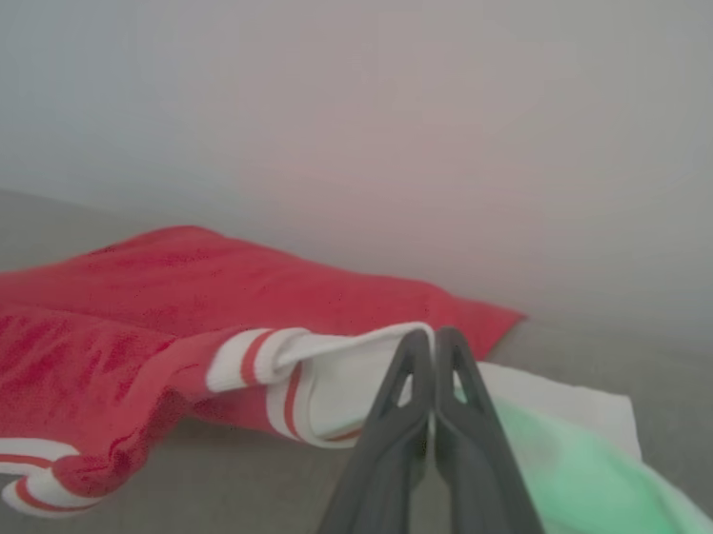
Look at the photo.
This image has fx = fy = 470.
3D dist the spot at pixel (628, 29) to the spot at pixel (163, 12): 31 cm
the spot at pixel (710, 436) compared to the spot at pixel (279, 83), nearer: the spot at pixel (710, 436)
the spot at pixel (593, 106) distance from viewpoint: 29 cm
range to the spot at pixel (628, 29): 24 cm
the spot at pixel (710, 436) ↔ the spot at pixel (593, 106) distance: 21 cm
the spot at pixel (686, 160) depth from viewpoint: 29 cm
